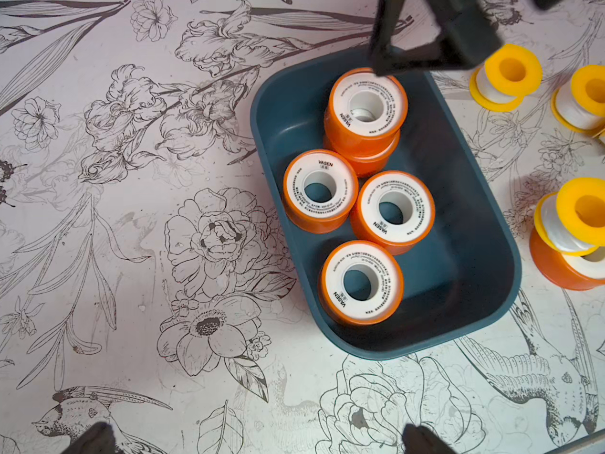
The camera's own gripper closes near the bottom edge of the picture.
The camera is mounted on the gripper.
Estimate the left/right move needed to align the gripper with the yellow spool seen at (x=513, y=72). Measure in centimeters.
Roughly 26.6 centimeters to the right for the yellow spool seen at (x=513, y=72).
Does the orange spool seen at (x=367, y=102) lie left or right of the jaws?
Should be right.
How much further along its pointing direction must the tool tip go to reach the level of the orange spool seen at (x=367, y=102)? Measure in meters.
I'd say 0.272 meters.
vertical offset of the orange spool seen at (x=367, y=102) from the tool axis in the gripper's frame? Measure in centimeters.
The TCP, moving up or down in the gripper's own frame to center on the orange spool seen at (x=367, y=102), needs to go 7.6 centimeters up.
